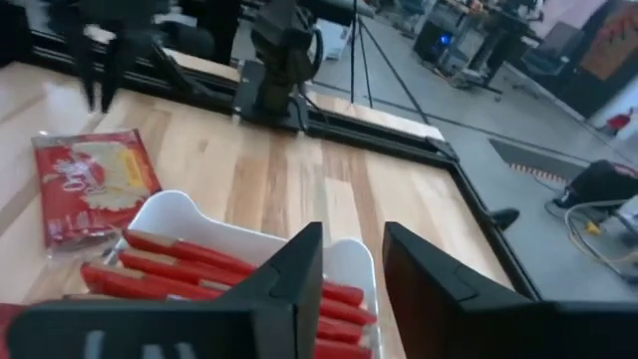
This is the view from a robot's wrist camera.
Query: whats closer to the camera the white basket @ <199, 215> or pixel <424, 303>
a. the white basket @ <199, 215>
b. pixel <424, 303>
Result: b. pixel <424, 303>
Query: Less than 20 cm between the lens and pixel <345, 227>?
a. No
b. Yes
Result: a. No
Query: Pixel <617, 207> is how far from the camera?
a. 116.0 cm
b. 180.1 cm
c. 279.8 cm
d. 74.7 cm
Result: c. 279.8 cm
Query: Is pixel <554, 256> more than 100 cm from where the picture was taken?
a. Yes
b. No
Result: a. Yes
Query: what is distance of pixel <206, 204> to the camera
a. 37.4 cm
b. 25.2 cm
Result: a. 37.4 cm
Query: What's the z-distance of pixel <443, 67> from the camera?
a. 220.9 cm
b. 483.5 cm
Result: b. 483.5 cm
